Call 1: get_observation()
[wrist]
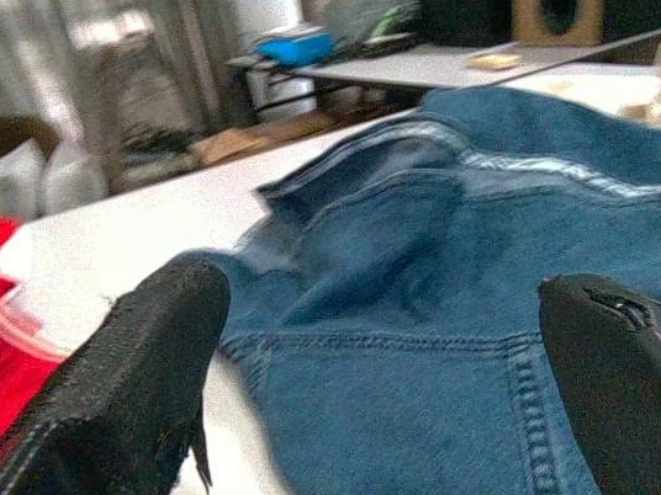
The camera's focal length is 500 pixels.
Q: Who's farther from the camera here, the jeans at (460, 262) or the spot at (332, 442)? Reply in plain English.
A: It's the jeans at (460, 262).
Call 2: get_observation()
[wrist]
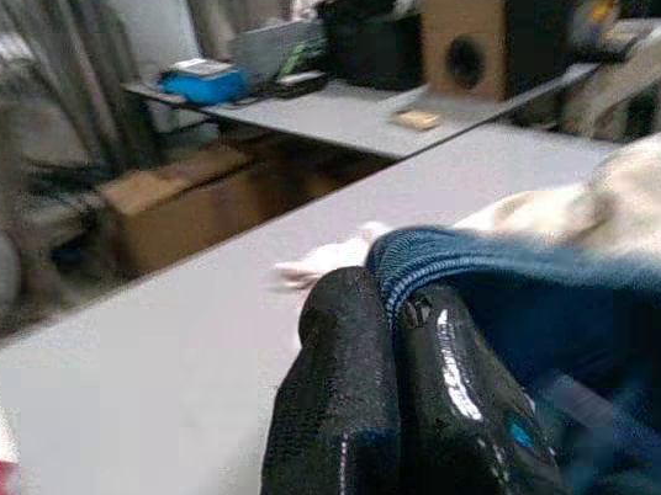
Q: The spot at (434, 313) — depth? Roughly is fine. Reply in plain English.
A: Its depth is about 7 cm.
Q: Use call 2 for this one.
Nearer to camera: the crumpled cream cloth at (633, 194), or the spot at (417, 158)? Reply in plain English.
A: Looks like the crumpled cream cloth at (633, 194).
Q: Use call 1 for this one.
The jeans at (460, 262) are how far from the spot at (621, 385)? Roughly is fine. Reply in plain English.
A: Around 23 cm, point to point.
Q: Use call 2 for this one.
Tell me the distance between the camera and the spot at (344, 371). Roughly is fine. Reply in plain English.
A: 6 cm.
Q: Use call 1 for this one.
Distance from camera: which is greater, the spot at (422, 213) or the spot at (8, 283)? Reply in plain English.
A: Looks like the spot at (8, 283).
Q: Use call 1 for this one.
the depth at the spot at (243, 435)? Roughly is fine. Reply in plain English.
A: Somewhere near 24 cm.
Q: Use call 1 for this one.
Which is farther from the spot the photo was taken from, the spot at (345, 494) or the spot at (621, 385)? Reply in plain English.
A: I'd go with the spot at (345, 494).
